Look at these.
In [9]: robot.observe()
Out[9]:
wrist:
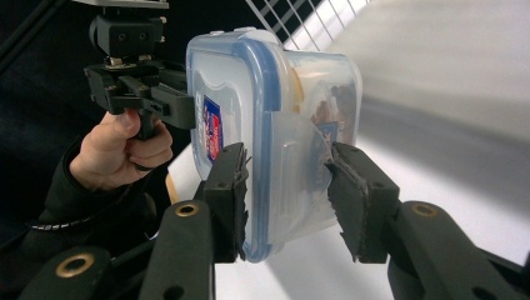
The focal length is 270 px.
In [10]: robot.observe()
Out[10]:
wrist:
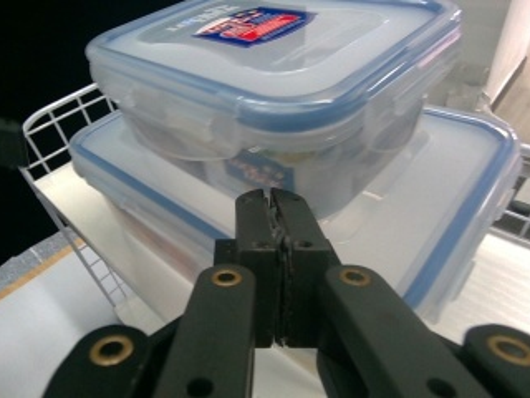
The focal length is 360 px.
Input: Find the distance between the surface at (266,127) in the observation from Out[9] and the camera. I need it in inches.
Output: 4
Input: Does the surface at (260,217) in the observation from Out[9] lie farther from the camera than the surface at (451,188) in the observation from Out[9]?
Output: No
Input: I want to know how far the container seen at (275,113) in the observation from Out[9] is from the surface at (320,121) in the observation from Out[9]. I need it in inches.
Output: 1
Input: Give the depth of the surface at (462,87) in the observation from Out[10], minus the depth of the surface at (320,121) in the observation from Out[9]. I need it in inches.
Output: 53
